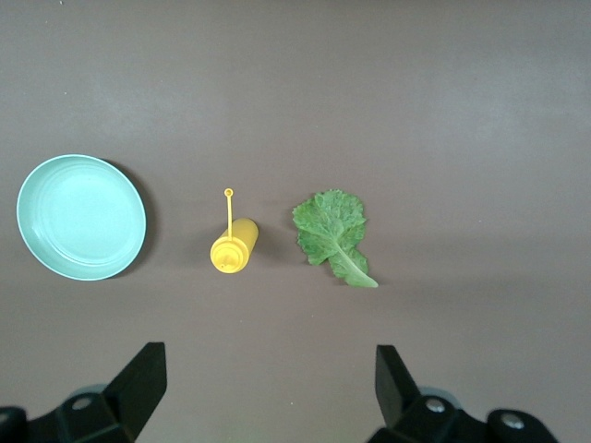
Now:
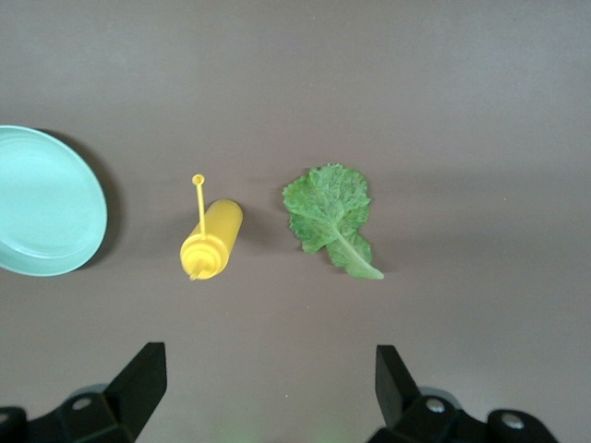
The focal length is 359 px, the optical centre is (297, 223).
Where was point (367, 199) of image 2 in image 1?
[363, 219]
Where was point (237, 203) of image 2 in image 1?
[254, 221]
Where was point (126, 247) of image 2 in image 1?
[158, 258]
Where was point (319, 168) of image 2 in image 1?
[322, 193]
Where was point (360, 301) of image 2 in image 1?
[358, 310]
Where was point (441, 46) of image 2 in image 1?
[420, 98]
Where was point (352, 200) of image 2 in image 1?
[350, 219]
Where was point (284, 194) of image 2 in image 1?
[294, 213]
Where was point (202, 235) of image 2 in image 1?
[229, 237]
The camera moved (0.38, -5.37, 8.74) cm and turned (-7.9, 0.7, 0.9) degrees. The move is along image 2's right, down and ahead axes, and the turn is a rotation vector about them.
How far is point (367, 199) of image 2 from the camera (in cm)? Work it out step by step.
Same point in image 1: (363, 219)
Lens distortion: small
Without the rotation = (363, 219) rotated by (7.9, -0.7, -0.9) degrees = (359, 168)
Shift in y = 168 - 199 = -31 px
Pixels from centre = 168 - 223 = -55 px
Depth = (focal length * move down - pixels from centre * move ahead) / shift = (359 * (-5.37) - (-55) * 8.74) / (-31) = (-1927.83 - (-480.7)) / (-31) = -1447.13 / (-31) = 46.7 cm
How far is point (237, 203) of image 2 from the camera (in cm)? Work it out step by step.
Same point in image 1: (254, 221)
Lens distortion: small
Without the rotation = (254, 221) rotated by (7.9, -0.7, -0.9) degrees = (249, 172)
Shift in y = 172 - 203 = -31 px
Pixels from centre = 172 - 223 = -51 px
Depth = (focal length * move down - pixels from centre * move ahead) / shift = (359 * (-5.37) - (-51) * 8.74) / (-31) = (-1927.83 - (-445.74)) / (-31) = -1482.09 / (-31) = 47.8 cm
